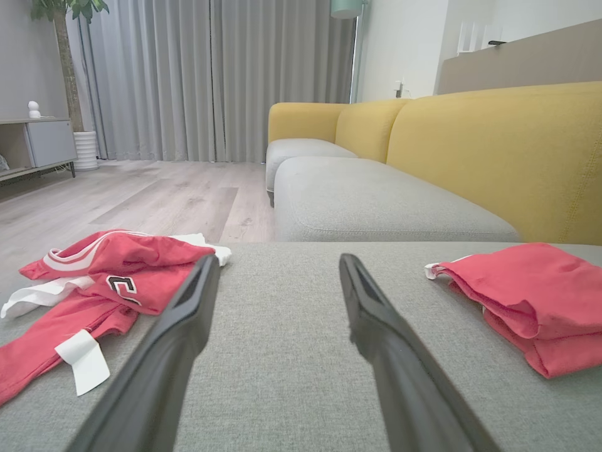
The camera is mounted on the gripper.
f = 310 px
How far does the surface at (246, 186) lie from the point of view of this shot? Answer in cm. About 248.4 centimeters.
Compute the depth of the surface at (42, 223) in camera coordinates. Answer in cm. The depth is 151.0 centimeters.
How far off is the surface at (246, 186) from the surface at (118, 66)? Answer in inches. ~86.6 inches
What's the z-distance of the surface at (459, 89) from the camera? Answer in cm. 165.4 centimeters or so.
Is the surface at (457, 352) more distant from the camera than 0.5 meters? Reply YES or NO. NO
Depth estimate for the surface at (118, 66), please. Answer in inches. Roughly 126.0 inches from the viewpoint.
